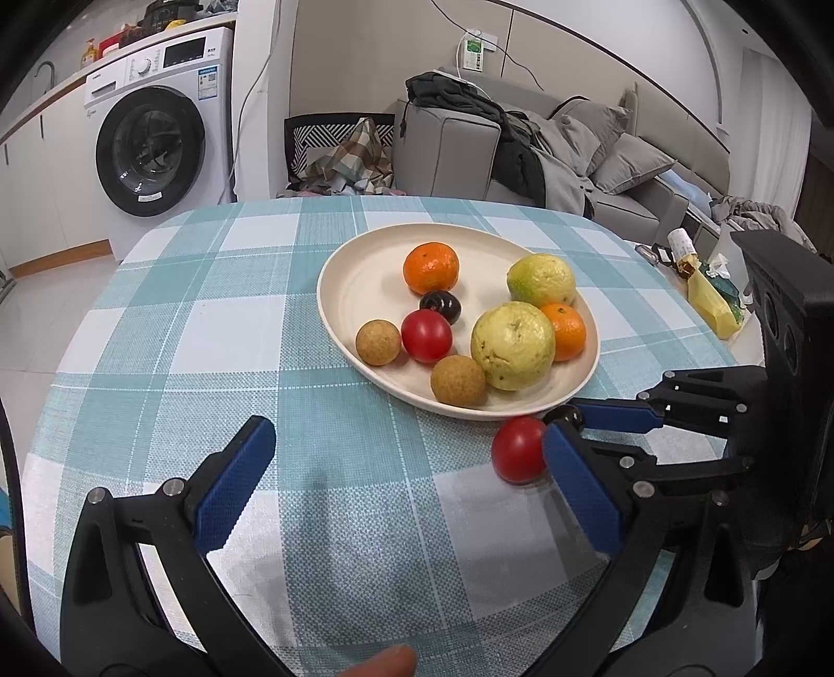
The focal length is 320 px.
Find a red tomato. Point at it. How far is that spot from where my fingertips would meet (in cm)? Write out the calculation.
Where the fingertips would meet: at (406, 409), depth ~ 13.1 cm
Red tomato: at (427, 332), depth ~ 17.4 cm
Forward = object depth - fingertip depth = 17.4 - 13.1 = 4.3 cm
Right of the fingertips ~ 1.1 cm
Down from the fingertips ~ -3.1 cm
Straight-line distance = sqrt(forward**2 + right**2 + down**2) = sqrt(4.3**2 + 1.1**2 + (-3.1)**2) = 5.4 cm
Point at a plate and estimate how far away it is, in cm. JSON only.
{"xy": [360, 287], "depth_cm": 23.2}
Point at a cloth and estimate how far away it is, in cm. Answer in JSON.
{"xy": [380, 529], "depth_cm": 12.0}
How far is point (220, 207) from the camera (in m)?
0.337
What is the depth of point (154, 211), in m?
0.800
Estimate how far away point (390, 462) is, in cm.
14.6
